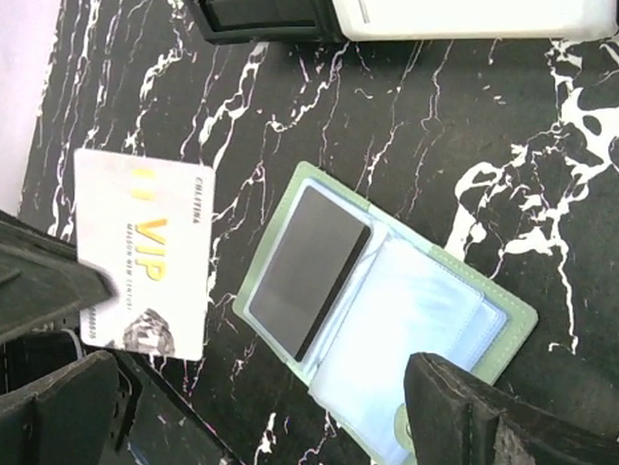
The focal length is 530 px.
sideways offset of the white VIP credit card located at x=144, y=211 from fingertips: 4.6 cm left
measured depth of the white VIP credit card located at x=144, y=211: 20.3 cm
